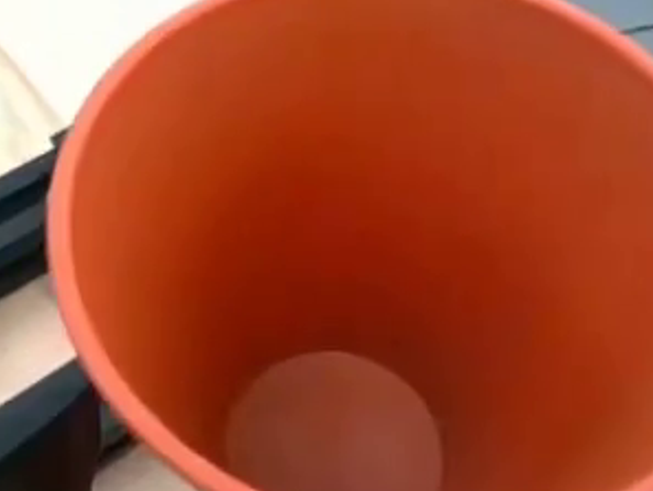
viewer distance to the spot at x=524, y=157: 10cm
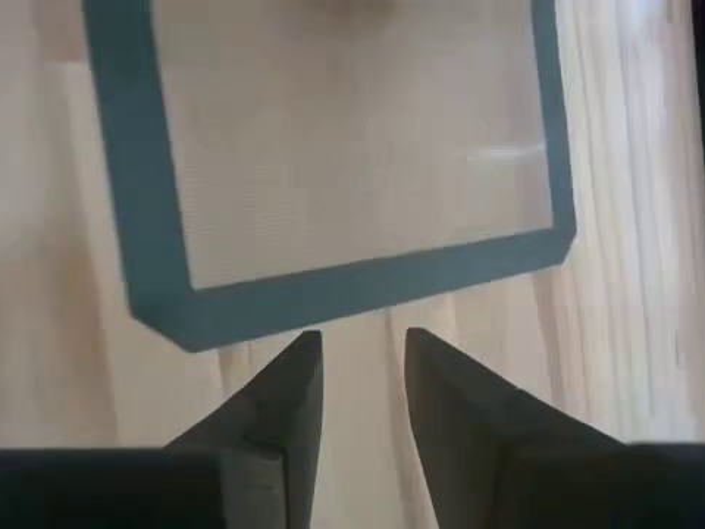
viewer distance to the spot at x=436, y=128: 27cm
